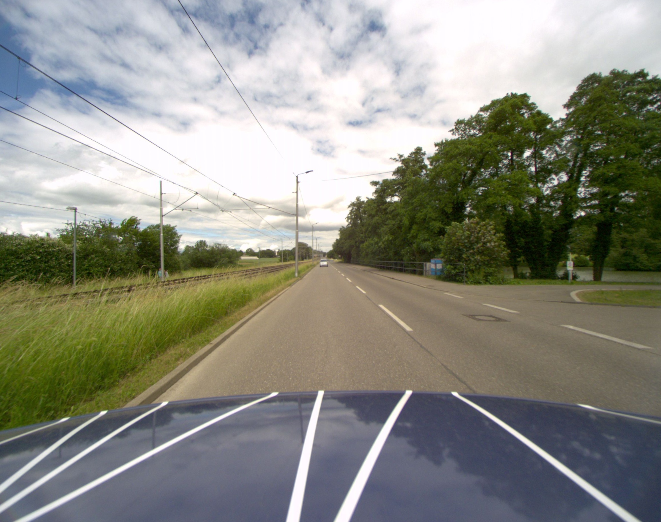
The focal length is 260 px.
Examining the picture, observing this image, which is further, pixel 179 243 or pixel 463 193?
pixel 179 243

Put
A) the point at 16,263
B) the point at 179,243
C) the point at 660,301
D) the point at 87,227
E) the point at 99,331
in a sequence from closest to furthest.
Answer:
1. the point at 99,331
2. the point at 660,301
3. the point at 16,263
4. the point at 87,227
5. the point at 179,243

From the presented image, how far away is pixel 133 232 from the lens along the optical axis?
2730 centimetres

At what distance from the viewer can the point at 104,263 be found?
77.1 feet

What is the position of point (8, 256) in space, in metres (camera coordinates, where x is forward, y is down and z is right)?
(16.43, -0.32, -21.26)

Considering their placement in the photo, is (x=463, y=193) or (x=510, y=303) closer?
(x=510, y=303)

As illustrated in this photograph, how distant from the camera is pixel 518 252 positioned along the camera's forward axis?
27858mm

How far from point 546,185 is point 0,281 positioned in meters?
46.6

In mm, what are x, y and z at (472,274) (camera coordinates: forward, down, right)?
(15679, 803, 8344)

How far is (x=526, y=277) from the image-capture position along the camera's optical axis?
90.9ft

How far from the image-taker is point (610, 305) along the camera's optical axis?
963 centimetres

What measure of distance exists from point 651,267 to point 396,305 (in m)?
93.9

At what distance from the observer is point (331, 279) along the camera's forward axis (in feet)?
66.2

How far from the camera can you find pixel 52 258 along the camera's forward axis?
1881 centimetres

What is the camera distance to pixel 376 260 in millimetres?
42785

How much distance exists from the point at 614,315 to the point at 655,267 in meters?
90.4

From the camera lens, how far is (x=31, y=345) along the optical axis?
268 centimetres

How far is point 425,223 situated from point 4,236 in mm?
31915

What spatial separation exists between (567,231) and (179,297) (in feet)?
103

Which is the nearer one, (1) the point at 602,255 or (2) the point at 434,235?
(2) the point at 434,235

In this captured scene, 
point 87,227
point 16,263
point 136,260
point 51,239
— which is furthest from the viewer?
point 136,260

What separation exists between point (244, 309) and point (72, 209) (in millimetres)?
16475

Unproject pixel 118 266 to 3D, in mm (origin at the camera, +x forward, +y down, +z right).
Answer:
(24887, 543, -20877)
